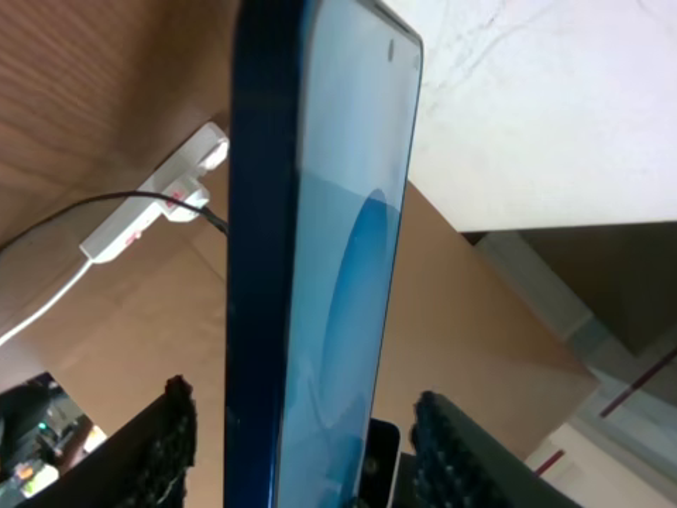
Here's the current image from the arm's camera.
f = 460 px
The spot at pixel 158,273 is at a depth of 942mm.
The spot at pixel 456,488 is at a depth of 80mm.
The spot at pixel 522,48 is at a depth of 369mm.
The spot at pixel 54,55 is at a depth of 243mm.
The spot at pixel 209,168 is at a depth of 522mm.
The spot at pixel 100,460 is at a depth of 62mm.
